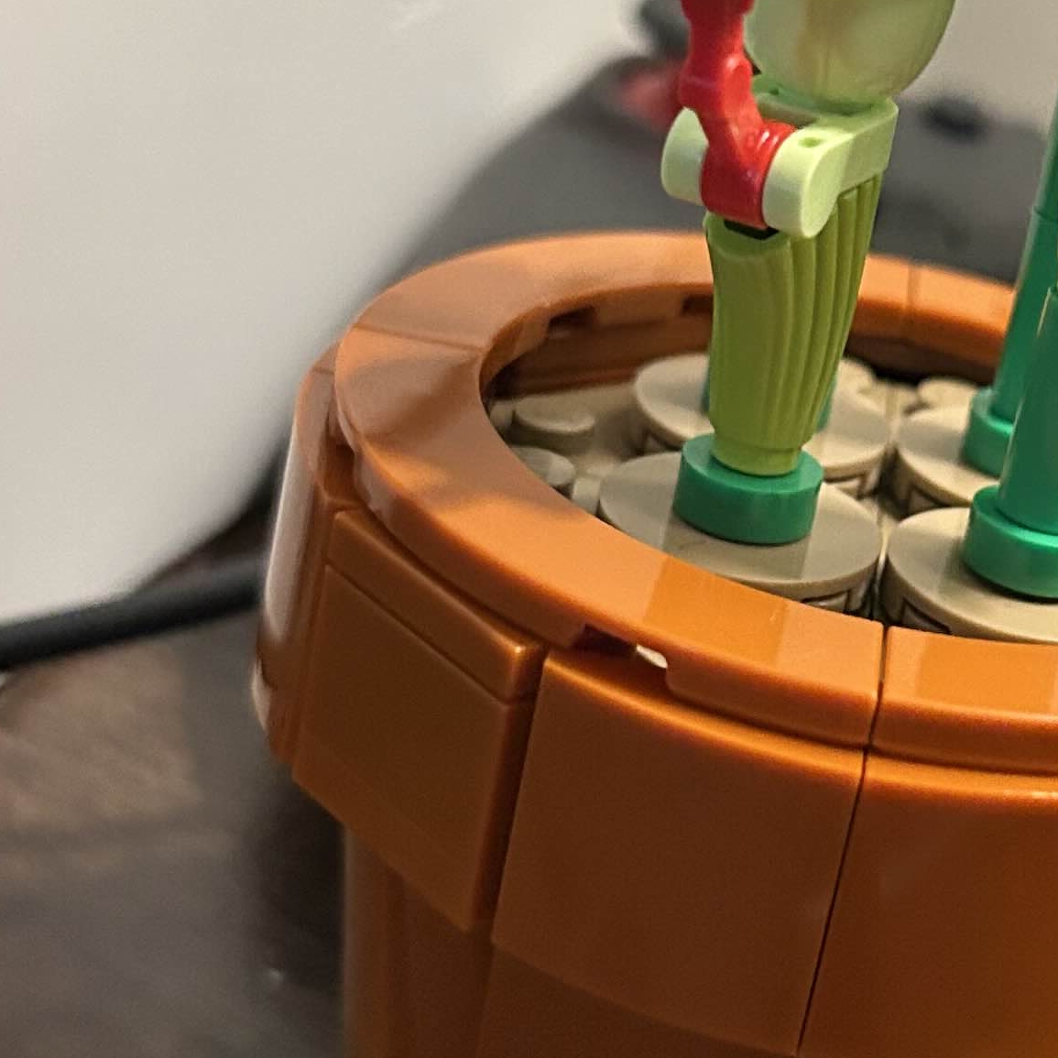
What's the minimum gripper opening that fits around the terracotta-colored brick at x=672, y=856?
1.9 cm
